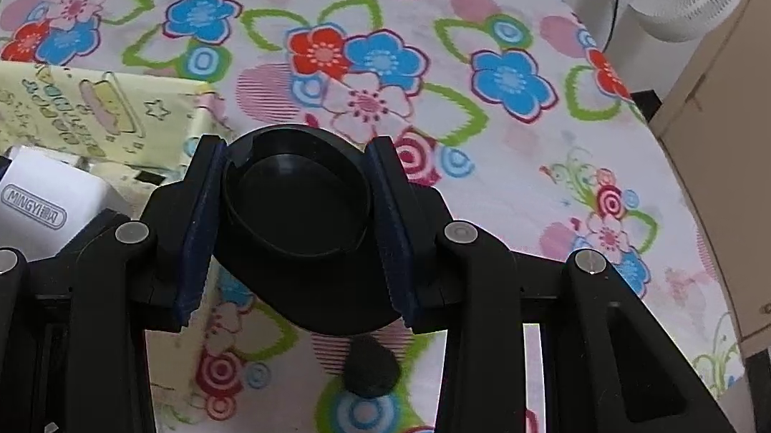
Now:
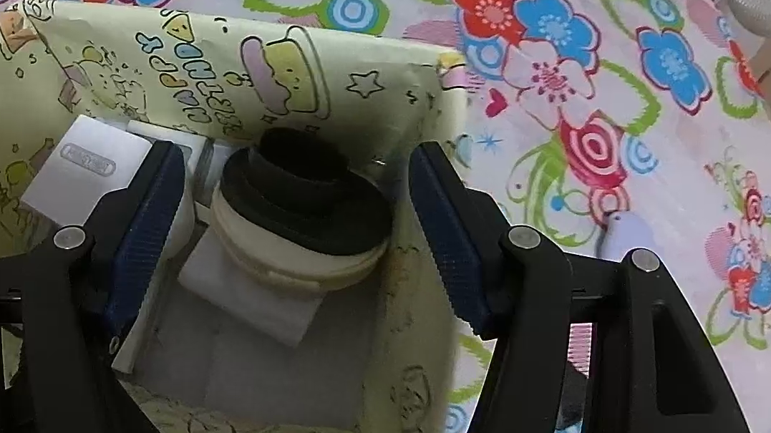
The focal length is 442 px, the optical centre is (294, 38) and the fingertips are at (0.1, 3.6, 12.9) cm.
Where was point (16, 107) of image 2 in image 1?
out of view
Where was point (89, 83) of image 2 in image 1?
[4, 118]
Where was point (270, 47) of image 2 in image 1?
[96, 86]
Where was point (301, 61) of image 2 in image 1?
[115, 95]
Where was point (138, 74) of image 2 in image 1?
[29, 109]
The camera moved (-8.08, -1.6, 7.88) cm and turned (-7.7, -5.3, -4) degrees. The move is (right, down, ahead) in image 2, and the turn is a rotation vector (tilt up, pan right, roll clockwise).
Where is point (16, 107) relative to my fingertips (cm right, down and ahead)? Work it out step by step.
In image 1: out of view, so can't triangulate
Depth by eye ≈ 17.4 cm
Right of the camera ≈ -13.0 cm
Down from the camera ≈ 3.2 cm
Offset = (right, down, depth) - fingertips = (-13.0, 3.2, 17.4) - (0.1, 3.6, 12.9) = (-13.1, -0.4, 4.5) cm
Is that point where the fingertips would close? no
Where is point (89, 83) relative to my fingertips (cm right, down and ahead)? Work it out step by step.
In image 1: (4, 118)
Lens distortion: too large to triangulate
Depth by eye ≈ 20.4 cm
Right of the camera ≈ -10.3 cm
Down from the camera ≈ 2.3 cm
Offset = (right, down, depth) - fingertips = (-10.3, 2.3, 20.4) - (0.1, 3.6, 12.9) = (-10.4, -1.3, 7.5) cm
Is that point where the fingertips would close? no
